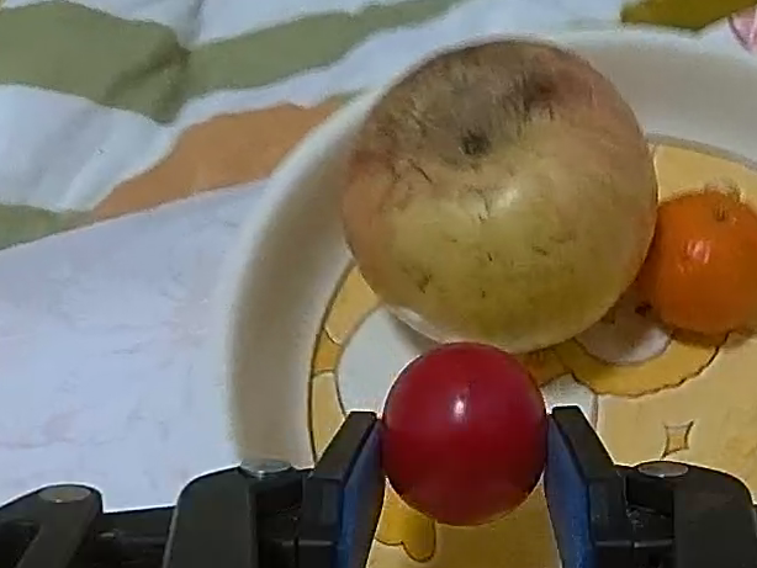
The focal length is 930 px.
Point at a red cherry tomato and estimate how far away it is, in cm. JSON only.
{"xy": [465, 409], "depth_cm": 13.8}
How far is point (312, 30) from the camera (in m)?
0.595
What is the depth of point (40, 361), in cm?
22.8
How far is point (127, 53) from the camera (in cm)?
54.0
